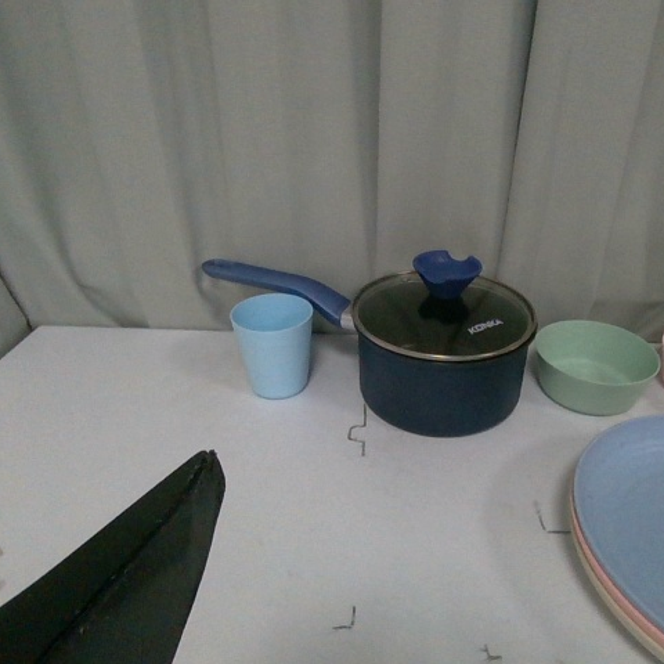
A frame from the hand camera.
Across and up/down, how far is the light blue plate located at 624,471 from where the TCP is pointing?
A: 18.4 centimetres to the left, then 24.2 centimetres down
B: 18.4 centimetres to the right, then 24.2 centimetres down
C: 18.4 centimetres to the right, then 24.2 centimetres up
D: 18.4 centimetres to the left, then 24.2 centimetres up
B

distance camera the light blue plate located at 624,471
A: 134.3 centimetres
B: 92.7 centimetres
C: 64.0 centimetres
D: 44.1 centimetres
D

